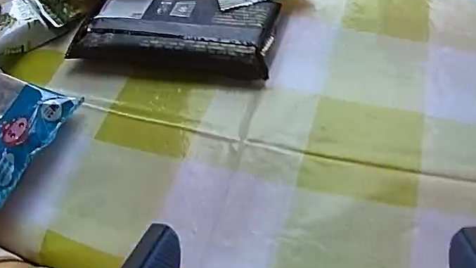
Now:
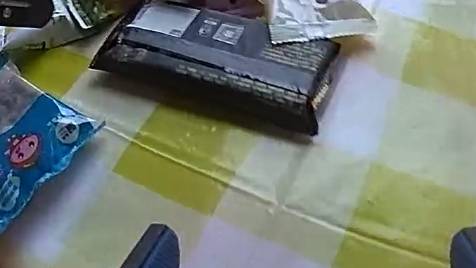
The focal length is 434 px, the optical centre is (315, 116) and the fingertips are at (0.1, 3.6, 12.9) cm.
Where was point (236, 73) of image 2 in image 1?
[192, 38]
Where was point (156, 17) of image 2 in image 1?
[118, 6]
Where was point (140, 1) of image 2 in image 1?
out of view
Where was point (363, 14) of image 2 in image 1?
out of view
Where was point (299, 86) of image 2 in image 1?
[247, 39]
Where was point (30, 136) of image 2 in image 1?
[19, 119]
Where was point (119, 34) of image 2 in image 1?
[87, 25]
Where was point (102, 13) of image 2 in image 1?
[71, 13]
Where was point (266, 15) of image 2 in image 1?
out of view
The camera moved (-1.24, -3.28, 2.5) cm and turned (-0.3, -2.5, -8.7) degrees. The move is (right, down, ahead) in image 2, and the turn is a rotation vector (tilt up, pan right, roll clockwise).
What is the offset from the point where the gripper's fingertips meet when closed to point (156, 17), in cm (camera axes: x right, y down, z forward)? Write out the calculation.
Same point in image 1: (118, 6)
Lens distortion: too large to triangulate
Depth by eye ~ 23.2 cm
Right of the camera ~ -9.1 cm
Down from the camera ~ -5.7 cm
From the fingertips = (right, down, depth) - fingertips = (-9.1, -5.7, 23.2) - (0.1, 3.6, 12.9) = (-9.2, -9.3, 10.3) cm
Would closing now pinch that exact spot? no
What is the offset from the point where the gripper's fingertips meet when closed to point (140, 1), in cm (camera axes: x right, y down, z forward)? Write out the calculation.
Same point in image 1: out of view, so can't triangulate
Depth by eye ~ 24.6 cm
Right of the camera ~ -10.8 cm
Down from the camera ~ -7.2 cm
From the fingertips = (right, down, depth) - fingertips = (-10.8, -7.2, 24.6) - (0.1, 3.6, 12.9) = (-10.9, -10.8, 11.7) cm
Would closing now pinch that exact spot? no
